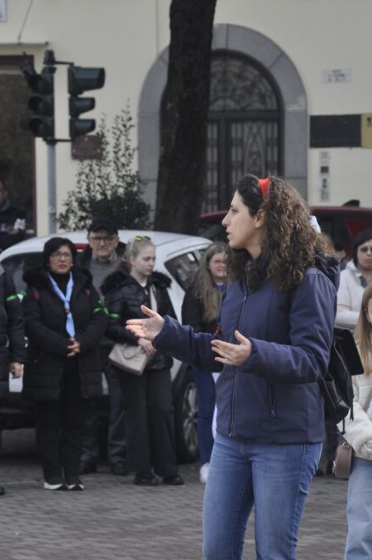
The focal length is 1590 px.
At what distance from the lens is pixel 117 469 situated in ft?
40.0

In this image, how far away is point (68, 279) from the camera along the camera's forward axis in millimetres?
11566

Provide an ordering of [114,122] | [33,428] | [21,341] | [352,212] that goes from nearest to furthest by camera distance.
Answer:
[21,341]
[33,428]
[352,212]
[114,122]

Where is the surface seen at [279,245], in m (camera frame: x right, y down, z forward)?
(0.34, -0.12, 5.70)

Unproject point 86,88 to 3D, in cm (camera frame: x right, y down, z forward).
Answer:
(-97, -188, 1567)

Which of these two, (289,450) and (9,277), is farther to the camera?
(9,277)

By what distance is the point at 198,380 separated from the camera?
11632 millimetres

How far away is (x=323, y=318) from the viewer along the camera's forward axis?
568 centimetres

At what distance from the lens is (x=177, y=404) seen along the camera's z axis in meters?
12.3

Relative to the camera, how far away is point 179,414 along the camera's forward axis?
12399 millimetres

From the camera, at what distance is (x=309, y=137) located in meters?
23.1

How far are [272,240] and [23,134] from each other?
59.5 feet

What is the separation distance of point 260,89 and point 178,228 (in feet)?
26.3

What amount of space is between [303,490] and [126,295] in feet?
19.8

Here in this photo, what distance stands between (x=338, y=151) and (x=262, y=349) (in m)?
17.8

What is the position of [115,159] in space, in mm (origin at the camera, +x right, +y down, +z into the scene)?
(-811, -1390, 18434)

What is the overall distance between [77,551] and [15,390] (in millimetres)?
3127

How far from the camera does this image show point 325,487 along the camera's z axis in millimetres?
11665

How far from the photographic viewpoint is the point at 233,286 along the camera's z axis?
587cm

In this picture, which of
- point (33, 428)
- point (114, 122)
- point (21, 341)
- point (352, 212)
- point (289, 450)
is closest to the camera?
point (289, 450)

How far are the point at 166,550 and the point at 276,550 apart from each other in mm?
3453

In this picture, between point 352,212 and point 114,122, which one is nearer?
point 352,212

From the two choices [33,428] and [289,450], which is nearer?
[289,450]
